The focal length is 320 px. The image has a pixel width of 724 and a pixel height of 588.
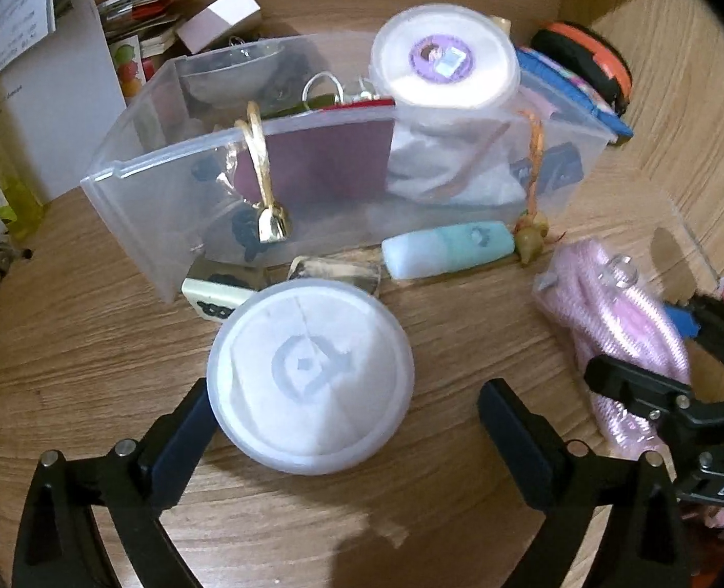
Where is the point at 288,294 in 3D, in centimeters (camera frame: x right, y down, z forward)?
(-2.5, 0.0, 10.4)

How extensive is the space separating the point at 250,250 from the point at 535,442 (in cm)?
12.7

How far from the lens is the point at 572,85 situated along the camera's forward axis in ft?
0.758

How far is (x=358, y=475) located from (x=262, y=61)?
0.254 meters

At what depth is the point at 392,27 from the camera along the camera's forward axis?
0.349 ft

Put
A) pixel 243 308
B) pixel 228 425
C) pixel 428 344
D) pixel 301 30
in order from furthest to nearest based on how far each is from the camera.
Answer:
pixel 301 30
pixel 428 344
pixel 243 308
pixel 228 425

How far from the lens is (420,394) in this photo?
0.118 m

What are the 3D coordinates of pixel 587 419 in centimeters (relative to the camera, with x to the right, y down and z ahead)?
(10.6, 5.9, 11.1)

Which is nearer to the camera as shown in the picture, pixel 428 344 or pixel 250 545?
pixel 250 545

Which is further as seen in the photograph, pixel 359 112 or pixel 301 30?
pixel 301 30

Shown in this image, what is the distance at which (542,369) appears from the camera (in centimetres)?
12.5

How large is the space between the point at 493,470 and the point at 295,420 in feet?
0.260

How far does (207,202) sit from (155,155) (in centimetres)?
2.7

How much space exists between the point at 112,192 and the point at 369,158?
0.299 ft

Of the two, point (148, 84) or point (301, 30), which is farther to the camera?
point (301, 30)

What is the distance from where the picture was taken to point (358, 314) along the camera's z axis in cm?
10.3

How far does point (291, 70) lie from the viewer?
0.618 feet

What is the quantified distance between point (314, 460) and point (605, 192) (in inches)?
12.17

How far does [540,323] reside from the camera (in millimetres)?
139

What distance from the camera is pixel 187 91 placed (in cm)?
17.0

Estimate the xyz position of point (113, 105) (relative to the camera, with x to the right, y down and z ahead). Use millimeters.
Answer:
(-189, -146, 152)

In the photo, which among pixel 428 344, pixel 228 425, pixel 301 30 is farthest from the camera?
pixel 301 30

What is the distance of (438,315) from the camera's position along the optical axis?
0.138 meters
